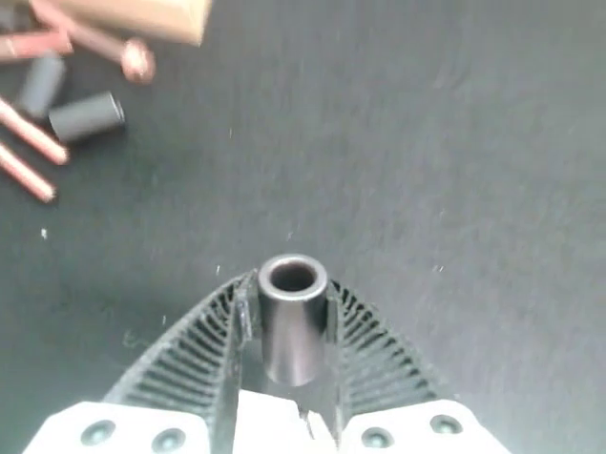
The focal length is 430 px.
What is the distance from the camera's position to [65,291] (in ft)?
0.795

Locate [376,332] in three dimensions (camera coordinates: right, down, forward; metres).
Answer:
(0.018, 0.026, 0.105)

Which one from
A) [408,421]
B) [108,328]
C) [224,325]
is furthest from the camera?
[108,328]

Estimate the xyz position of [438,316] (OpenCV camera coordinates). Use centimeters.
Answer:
(8.2, 5.4, 25.9)

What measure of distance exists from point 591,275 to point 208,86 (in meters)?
0.265

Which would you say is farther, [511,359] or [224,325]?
[511,359]

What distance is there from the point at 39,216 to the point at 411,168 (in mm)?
217

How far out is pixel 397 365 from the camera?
0.093 metres

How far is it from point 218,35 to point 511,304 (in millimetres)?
242

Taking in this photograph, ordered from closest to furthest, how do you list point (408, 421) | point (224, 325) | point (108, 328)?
point (408, 421)
point (224, 325)
point (108, 328)

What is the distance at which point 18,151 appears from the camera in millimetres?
245

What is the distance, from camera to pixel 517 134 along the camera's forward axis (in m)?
0.274

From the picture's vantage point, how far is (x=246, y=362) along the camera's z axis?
237 mm

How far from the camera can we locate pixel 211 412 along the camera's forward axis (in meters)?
0.082

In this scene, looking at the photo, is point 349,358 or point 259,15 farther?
point 259,15

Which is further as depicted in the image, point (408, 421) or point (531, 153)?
point (531, 153)

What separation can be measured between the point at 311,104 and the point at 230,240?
9.6cm

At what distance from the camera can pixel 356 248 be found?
25.9 cm

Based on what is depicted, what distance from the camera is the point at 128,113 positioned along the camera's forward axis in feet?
0.828

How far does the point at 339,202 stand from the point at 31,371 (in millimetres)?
194

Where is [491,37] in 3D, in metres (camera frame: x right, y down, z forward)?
(0.123, -0.123, 0.278)

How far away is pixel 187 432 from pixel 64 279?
0.669 feet

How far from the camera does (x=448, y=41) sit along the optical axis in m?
0.275
